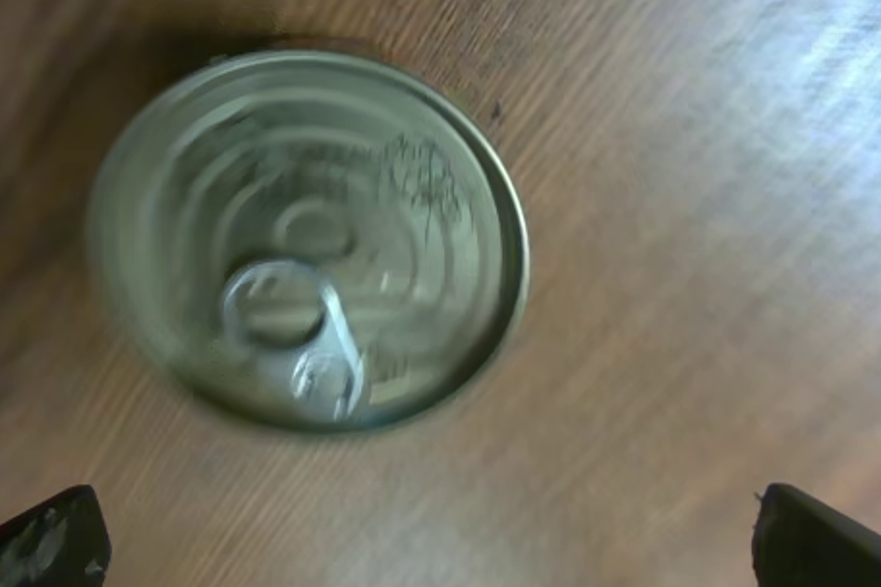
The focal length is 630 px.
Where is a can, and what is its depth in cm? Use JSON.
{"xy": [310, 224], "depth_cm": 11.2}
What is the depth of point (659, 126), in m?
0.137
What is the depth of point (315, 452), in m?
0.175
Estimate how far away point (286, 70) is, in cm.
9.8
